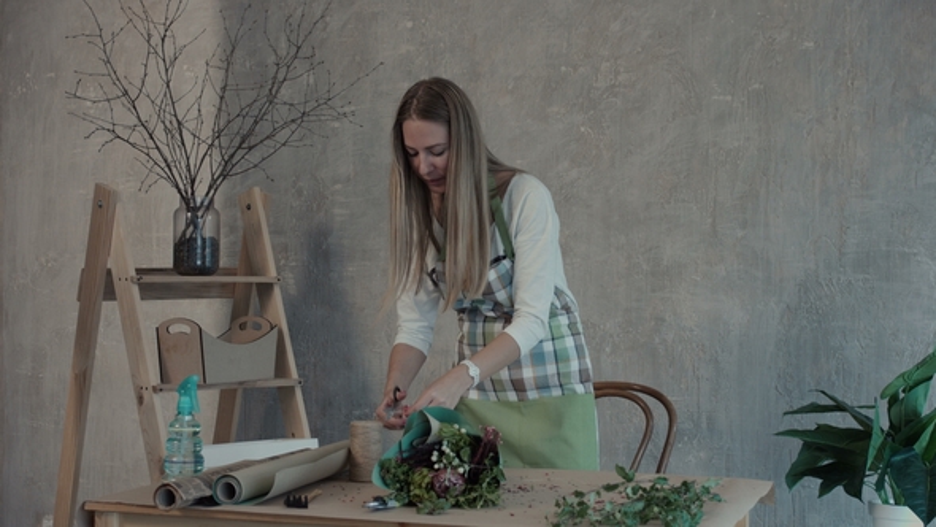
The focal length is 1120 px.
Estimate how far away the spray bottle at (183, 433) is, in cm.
205.1
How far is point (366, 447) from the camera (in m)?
2.096
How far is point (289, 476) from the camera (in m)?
1.872
